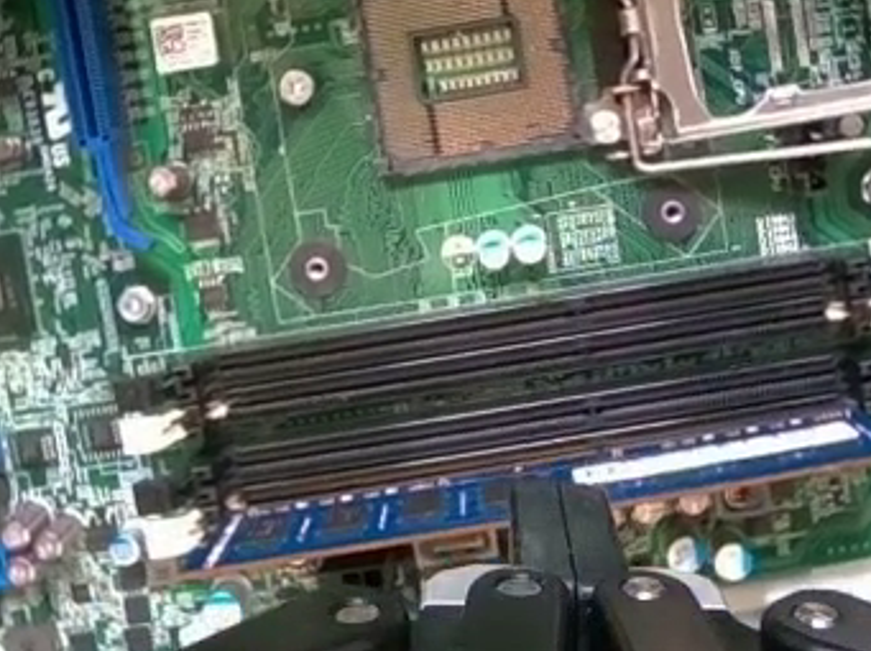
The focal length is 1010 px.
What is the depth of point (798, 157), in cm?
20.5
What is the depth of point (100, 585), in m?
0.22
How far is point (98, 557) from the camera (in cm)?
21.5
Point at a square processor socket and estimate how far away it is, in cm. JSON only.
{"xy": [466, 39], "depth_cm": 20.8}
